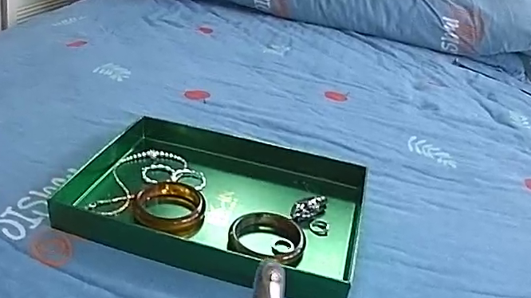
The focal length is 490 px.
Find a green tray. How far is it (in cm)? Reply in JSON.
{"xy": [246, 174], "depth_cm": 59.6}
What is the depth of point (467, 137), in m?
0.813
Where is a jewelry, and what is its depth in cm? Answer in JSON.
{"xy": [290, 246], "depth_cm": 48.2}
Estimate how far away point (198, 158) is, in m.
0.612
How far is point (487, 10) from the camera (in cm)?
124.4
